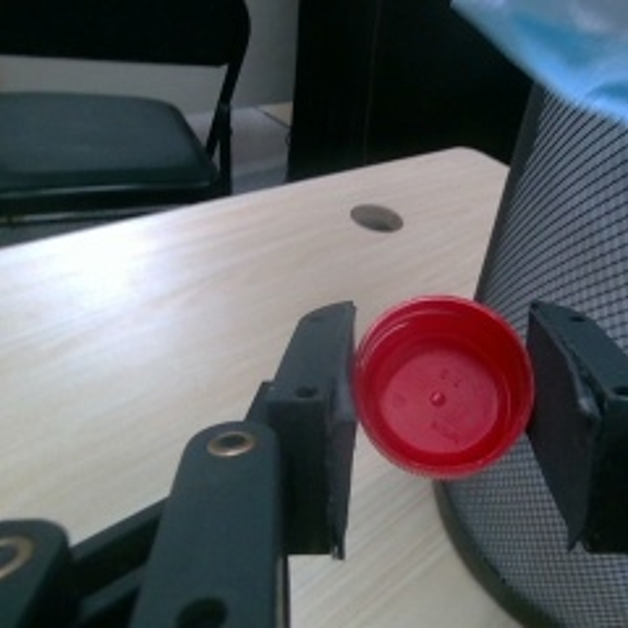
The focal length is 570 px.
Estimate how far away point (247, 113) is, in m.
2.065
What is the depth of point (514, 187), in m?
0.209
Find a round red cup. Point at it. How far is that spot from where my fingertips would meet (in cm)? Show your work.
Where the fingertips would meet: pixel (436, 351), depth: about 11.4 cm
Round red cup: pixel (443, 385), depth: about 10.0 cm
Ahead = object depth - fingertip depth = 10.0 - 11.4 = -1.4 cm
Right of the fingertips: about 0.0 cm
Down from the fingertips: about 0.5 cm
Total distance = sqrt(ahead^2 + right^2 + down^2) = sqrt((-1.4)^2 + 0.0^2 + 0.5^2) = 1.5 cm
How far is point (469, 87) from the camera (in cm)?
154.6
